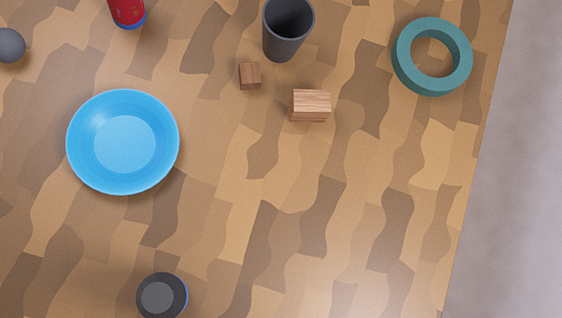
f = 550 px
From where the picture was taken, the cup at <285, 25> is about 30 inches away.
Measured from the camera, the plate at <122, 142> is 28 inches away.
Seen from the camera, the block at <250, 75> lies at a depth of 29 inches.
